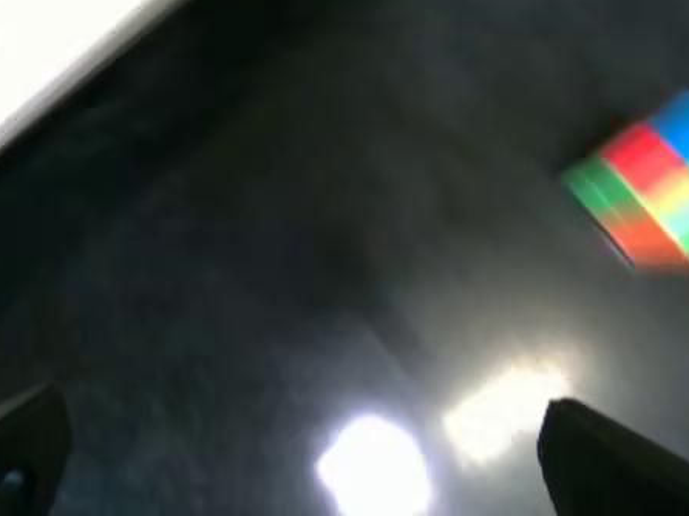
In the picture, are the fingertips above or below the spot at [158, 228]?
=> The fingertips appear below the spot at [158, 228] in the picture.
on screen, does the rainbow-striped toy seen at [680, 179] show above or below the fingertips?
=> The rainbow-striped toy seen at [680, 179] appears above the fingertips in the image.
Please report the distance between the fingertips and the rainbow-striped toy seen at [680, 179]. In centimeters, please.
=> The Euclidean distance from the gripper fingertips to the rainbow-striped toy seen at [680, 179] is 21.3 centimetres.
